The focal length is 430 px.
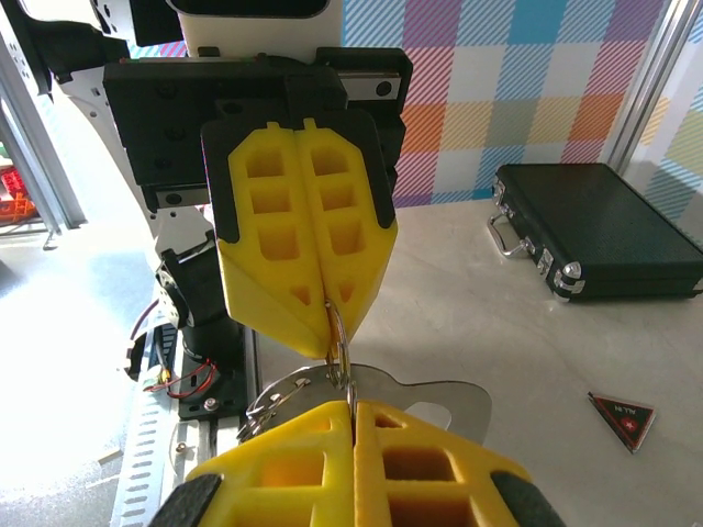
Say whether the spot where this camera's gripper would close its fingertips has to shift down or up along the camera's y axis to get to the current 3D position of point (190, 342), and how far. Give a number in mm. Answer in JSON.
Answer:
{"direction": "down", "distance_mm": 49}

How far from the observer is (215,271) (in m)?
0.423

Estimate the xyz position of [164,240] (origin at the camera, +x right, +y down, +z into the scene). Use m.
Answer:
(-0.172, -0.023, 0.406)

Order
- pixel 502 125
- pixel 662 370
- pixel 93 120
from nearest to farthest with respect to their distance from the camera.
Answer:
pixel 93 120 → pixel 662 370 → pixel 502 125

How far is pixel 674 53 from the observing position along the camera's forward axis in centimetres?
72.2

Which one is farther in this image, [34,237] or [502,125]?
[502,125]

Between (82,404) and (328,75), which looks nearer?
(328,75)

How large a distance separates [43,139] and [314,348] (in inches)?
27.21

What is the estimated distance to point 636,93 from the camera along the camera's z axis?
2.554 feet

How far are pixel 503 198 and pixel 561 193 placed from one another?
0.296 feet

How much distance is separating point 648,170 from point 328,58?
876 millimetres

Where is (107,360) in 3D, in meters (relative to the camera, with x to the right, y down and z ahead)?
(-0.279, 0.111, 0.499)

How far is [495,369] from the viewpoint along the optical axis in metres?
0.499

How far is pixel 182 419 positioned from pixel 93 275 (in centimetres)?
29.8

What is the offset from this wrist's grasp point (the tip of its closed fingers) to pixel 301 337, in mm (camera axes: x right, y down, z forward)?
(-13, -16, 22)

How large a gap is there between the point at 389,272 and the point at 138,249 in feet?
1.259

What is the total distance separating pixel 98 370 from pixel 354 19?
56.7 centimetres

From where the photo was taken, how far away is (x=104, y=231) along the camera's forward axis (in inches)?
27.45

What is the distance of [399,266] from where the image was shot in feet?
2.107

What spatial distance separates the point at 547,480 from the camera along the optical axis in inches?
15.80

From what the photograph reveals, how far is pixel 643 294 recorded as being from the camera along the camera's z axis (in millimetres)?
574

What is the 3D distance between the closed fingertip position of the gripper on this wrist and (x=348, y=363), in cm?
2.3

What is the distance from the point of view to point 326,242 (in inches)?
4.58

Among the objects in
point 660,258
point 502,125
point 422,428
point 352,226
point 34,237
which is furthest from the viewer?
point 502,125

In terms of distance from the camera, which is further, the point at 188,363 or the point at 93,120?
the point at 188,363

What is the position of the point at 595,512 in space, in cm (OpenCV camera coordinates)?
(22.2, 22.0, 38.0)

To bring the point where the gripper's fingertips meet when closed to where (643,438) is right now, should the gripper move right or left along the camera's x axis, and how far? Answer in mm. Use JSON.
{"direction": "right", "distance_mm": 296}
